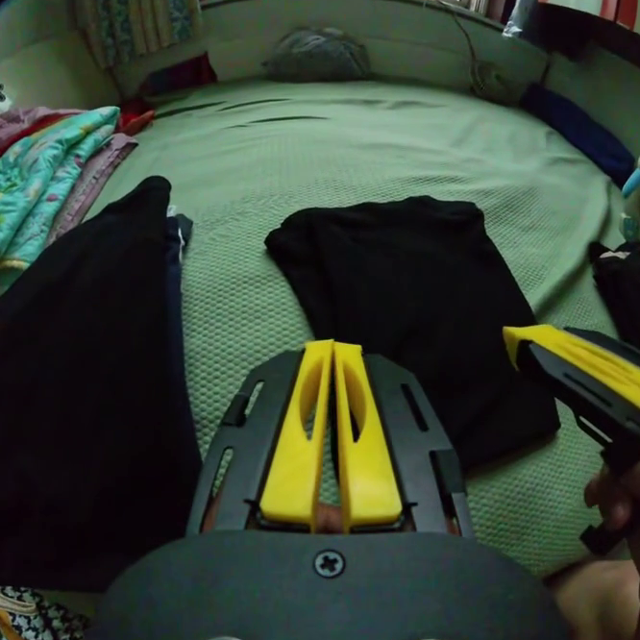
The camera is separated from point (228, 248) by 0.386 m.
The distance between the camera and point (454, 279) comes out to 0.343 m.
The estimated depth of point (386, 258) from the camera is 0.355 m.
By my estimate, point (302, 326) is 0.318 m from the camera.
In this image, the depth of point (357, 268) is roughly 0.345 m.
The z-distance from the camera to point (502, 310) is 0.317 m.
